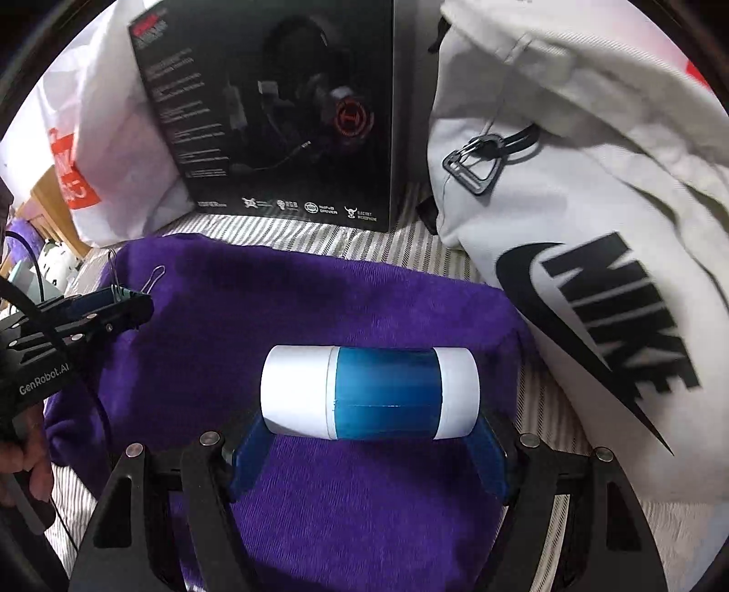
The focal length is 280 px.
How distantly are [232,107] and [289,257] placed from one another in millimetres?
125

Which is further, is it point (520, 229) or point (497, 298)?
point (497, 298)

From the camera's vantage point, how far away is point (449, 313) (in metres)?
0.15

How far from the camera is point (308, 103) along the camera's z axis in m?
0.14

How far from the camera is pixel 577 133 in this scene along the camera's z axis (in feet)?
0.30

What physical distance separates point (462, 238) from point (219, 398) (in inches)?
7.32

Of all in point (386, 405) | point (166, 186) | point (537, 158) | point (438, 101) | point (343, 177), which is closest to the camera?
point (386, 405)

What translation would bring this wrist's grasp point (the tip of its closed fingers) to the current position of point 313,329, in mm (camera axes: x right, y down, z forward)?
(-37, -24, 47)

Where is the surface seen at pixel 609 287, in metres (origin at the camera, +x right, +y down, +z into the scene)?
(0.102, -0.010, 0.087)

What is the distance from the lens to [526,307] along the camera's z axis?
134mm

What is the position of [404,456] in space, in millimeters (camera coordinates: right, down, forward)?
(19, 80, 137)

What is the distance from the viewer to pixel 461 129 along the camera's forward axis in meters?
0.14

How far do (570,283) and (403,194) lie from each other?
0.18 metres

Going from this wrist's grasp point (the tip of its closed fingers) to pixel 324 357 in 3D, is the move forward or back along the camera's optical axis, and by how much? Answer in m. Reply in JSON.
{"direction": "back", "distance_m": 0.037}

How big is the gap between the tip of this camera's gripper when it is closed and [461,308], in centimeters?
6.5

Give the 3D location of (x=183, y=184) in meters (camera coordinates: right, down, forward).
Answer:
(-0.198, -0.134, 0.228)

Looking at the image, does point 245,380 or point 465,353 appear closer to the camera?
point 465,353

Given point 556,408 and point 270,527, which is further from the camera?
point 556,408

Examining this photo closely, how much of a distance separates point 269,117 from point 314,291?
0.13 metres

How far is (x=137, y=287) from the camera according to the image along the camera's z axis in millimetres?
194

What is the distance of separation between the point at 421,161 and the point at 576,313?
0.19m

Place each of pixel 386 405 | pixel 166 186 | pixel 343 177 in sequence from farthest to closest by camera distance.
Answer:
pixel 166 186, pixel 343 177, pixel 386 405

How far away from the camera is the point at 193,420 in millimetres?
147

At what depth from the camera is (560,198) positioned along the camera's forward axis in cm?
10.2

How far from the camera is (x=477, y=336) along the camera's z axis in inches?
5.76

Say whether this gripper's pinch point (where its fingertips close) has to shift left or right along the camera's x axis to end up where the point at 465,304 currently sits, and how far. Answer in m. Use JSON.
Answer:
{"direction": "right", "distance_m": 0.051}

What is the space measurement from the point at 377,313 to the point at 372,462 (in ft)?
0.29
